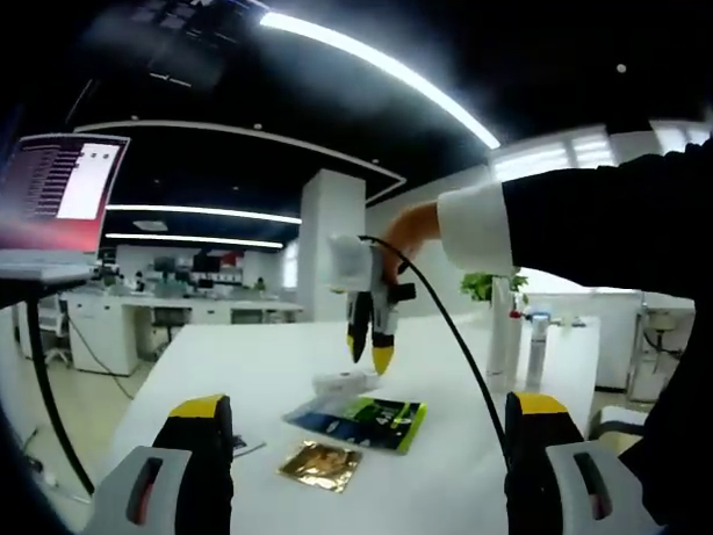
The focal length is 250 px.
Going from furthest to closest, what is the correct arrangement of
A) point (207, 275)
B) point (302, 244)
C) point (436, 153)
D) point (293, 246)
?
1. point (293, 246)
2. point (207, 275)
3. point (302, 244)
4. point (436, 153)

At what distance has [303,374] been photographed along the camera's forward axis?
0.43 meters

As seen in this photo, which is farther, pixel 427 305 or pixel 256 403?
pixel 427 305

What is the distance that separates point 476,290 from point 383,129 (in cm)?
221.9

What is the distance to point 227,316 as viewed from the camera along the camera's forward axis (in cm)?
206.5

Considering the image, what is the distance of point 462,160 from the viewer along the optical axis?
9.278ft

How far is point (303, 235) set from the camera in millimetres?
3361

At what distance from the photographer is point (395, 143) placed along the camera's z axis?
2.77m

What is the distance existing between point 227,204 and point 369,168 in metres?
2.81

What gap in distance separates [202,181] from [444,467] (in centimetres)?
434.1

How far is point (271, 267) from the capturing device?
569.0cm

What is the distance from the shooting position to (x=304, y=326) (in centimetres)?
106.8

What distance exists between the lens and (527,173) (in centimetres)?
213.2

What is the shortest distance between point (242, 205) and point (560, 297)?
200.86 inches

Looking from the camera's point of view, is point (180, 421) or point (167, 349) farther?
point (167, 349)

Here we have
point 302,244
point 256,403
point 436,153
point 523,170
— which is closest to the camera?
point 256,403

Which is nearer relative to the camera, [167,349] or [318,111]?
[167,349]

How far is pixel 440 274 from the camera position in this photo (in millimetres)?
3034

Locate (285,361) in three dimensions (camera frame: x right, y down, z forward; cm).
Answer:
(-16.3, 21.0, 51.0)

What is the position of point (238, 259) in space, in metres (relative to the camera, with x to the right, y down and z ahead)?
(-2.827, -0.230, 5.433)

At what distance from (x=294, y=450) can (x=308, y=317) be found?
2895 mm

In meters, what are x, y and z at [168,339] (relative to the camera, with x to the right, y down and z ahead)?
(-2.425, 0.864, 2.381)

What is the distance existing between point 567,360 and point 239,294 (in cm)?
500.1
